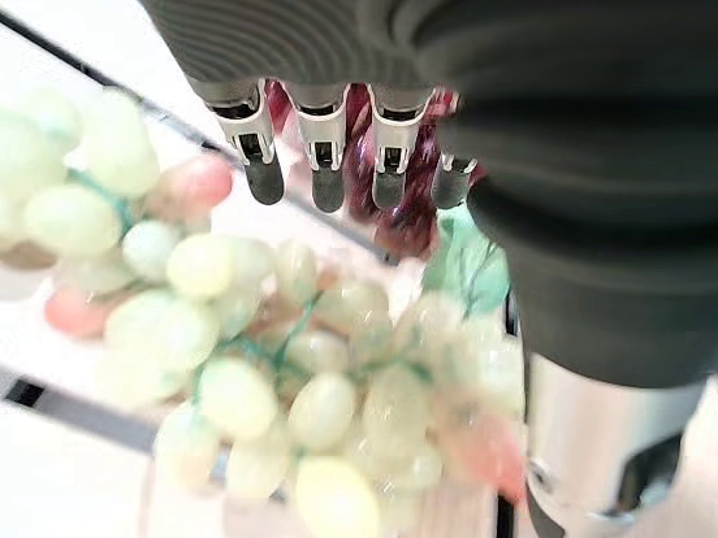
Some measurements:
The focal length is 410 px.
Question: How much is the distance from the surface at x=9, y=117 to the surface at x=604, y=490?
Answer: Roughly 6.5 in.

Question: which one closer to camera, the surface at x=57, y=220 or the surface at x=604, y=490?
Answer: The surface at x=604, y=490.

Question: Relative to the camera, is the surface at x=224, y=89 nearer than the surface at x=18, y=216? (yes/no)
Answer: Yes.

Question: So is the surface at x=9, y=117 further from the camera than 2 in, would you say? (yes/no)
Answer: Yes.

